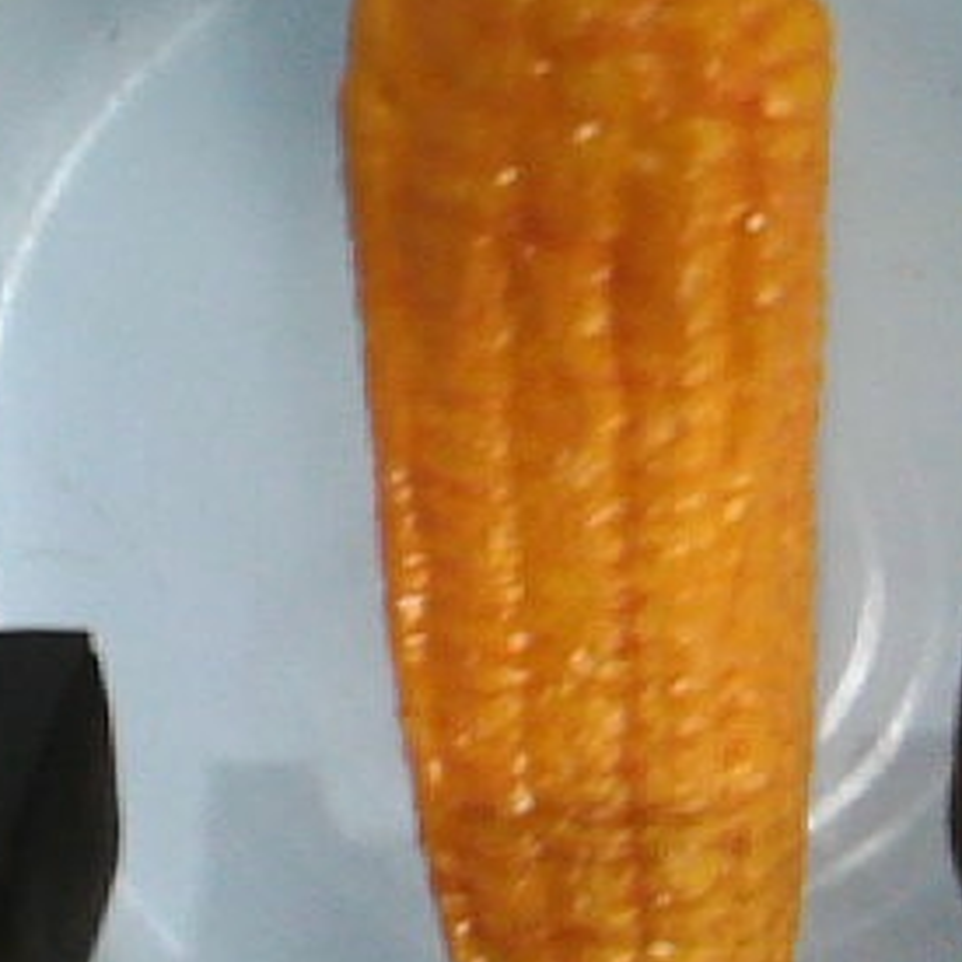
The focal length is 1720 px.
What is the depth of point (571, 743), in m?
0.16
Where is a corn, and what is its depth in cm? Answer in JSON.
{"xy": [589, 78], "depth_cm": 14.1}
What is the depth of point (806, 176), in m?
0.15
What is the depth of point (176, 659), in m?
0.21
